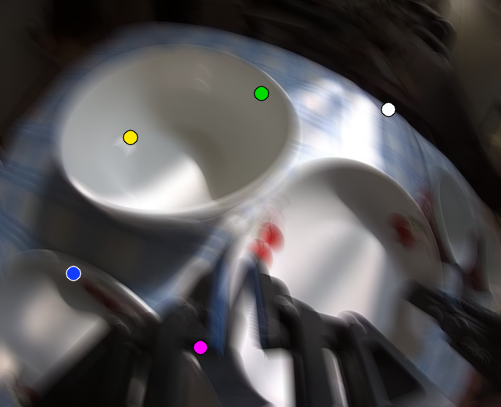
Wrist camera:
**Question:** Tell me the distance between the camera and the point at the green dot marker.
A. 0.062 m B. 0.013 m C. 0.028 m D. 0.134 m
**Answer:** D.

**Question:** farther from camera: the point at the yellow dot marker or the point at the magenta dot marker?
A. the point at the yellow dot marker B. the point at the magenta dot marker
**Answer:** A.

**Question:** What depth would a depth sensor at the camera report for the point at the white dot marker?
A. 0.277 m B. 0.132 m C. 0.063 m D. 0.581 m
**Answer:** A.

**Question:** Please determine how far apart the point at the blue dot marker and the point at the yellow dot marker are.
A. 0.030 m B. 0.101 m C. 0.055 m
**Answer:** B.

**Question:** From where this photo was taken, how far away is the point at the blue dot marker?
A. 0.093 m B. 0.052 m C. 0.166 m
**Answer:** A.

